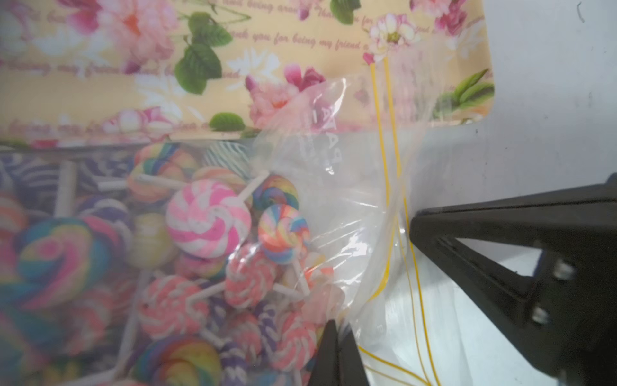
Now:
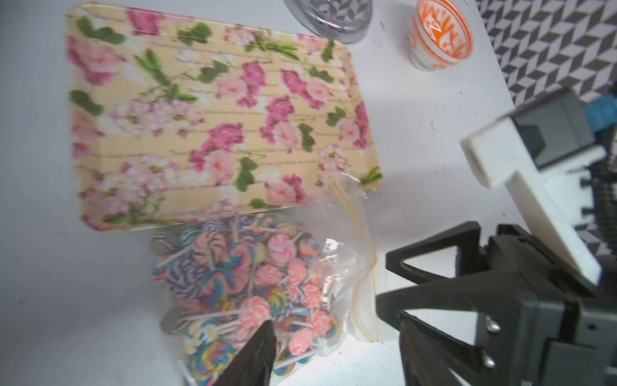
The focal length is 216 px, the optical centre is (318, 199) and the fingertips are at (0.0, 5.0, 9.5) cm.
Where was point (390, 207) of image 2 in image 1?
[491, 161]
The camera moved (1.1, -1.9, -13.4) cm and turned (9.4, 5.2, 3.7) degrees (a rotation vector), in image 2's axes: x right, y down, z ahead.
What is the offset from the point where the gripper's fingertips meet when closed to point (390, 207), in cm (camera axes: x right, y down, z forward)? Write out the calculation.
In image 1: (491, 161)
Lens distortion: small
With the camera's turn undone = (491, 161) rotated by (-9.4, -5.2, -3.7) degrees = (457, 189)
Shift in x = 457 - 390 = 67 px
Pixels from centre = 457 - 318 = 139 px
Depth = (focal length × move right - pixels from centre × move ahead) / shift = (216 × 1.1 - 139 × (-13.4)) / 67 = (237.6 - (-1862.6)) / 67 = 2100.2 / 67 = 31.3 cm
Right of the camera = (x - centre x) × depth / focal length = (390 - 318) × 31.3 / 216 = 10.4 cm
Down from the camera = (y - centre y) × depth / focal length = (207 - 199) × 31.3 / 216 = 1.2 cm
Offset = (right, down, depth) - fingertips = (10.4, 1.2, 31.3) - (0.0, 5.0, 9.5) = (10.4, -3.8, 21.8) cm
Would the fingertips close on that exact spot? no
